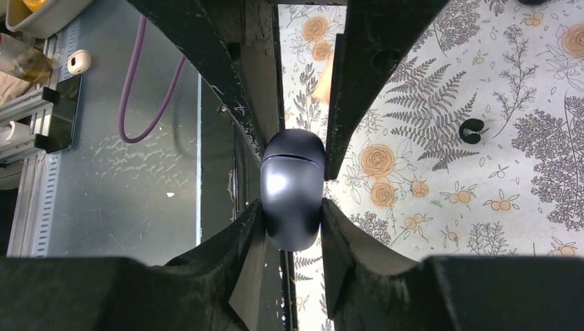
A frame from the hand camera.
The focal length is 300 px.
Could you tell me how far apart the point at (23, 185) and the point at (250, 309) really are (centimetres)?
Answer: 74.1 centimeters or so.
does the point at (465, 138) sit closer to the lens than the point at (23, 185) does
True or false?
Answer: True.
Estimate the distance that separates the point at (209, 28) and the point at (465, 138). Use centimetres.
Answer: 31.5 centimeters
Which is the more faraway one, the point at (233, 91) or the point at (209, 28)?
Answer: I'd go with the point at (233, 91).
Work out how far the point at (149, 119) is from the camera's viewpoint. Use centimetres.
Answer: The camera is 51.0 centimeters from the point at (149, 119).
